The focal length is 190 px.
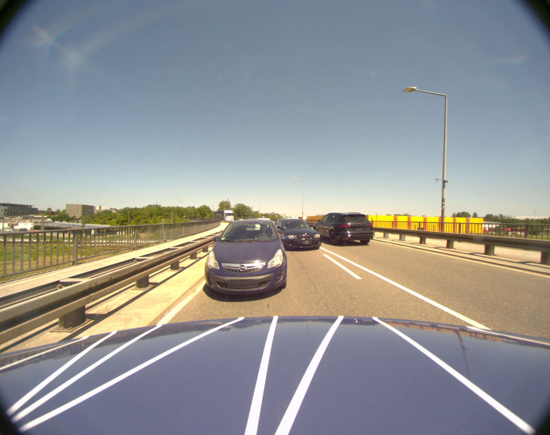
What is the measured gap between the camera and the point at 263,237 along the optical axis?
552cm

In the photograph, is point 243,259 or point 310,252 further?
point 310,252

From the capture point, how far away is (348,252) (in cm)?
866

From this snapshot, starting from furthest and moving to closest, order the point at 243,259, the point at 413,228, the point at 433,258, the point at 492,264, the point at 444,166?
1. the point at 413,228
2. the point at 444,166
3. the point at 433,258
4. the point at 492,264
5. the point at 243,259

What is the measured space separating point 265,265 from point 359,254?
595 centimetres

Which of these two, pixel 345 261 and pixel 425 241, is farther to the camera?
pixel 425 241

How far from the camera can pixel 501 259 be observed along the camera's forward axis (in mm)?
6457

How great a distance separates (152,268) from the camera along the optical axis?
3.63 m

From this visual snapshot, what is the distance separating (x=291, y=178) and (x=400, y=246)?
92.5ft

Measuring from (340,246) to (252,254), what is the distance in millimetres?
6366

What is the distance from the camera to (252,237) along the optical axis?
21.2 ft

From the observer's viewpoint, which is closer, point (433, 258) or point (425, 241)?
point (433, 258)

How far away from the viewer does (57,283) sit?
14.2 feet

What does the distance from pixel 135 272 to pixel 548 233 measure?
12.9 m

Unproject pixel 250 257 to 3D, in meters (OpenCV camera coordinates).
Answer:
(-0.50, 0.74, 3.81)

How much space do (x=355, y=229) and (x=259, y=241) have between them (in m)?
5.21

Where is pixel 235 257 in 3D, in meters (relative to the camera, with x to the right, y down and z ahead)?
(-0.81, 0.74, 3.83)

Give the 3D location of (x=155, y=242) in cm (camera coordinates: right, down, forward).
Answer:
(-561, 106, 895)

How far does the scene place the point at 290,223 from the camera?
10132mm

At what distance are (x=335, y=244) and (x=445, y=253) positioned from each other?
4248 mm

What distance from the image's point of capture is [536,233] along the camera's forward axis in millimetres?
7204

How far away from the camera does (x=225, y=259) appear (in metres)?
3.71

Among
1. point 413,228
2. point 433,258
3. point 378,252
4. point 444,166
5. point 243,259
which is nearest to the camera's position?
point 243,259
